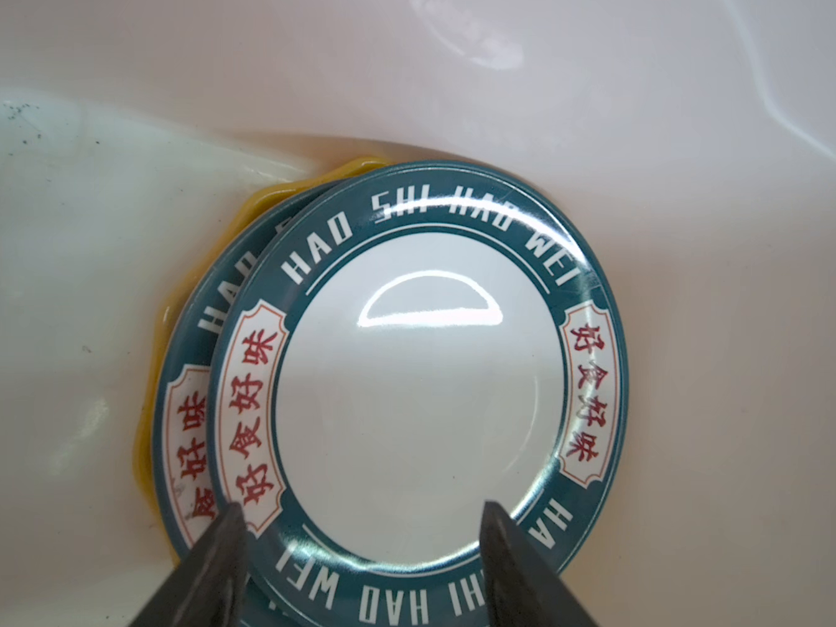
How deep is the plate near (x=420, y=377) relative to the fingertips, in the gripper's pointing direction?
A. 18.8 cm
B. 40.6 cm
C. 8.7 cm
C. 8.7 cm
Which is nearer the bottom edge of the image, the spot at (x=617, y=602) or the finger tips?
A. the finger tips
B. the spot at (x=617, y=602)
B. the spot at (x=617, y=602)
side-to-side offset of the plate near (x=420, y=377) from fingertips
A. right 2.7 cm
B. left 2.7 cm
A. right 2.7 cm
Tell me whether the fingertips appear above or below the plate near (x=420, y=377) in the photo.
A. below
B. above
A. below
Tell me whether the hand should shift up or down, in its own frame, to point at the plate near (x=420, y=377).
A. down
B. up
A. down
